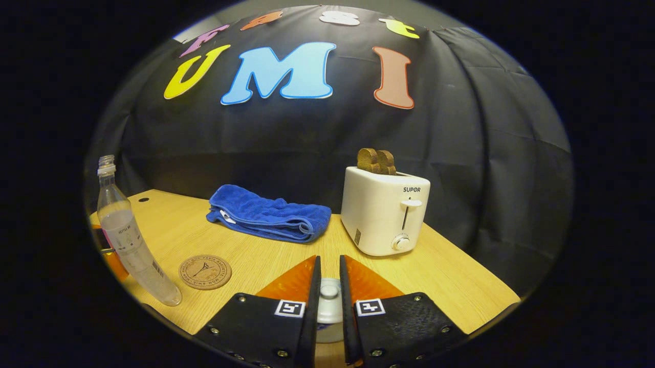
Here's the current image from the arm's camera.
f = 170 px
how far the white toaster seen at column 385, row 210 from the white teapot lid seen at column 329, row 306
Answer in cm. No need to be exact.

~21 centimeters

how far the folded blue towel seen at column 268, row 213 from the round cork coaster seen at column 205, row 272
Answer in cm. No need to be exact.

~24 centimeters

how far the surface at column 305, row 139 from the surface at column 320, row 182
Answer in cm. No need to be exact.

~15 centimeters

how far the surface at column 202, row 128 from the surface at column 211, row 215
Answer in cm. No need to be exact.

~33 centimeters

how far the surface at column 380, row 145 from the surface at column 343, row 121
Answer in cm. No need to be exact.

~14 centimeters

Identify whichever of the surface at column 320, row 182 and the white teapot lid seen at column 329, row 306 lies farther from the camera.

the surface at column 320, row 182

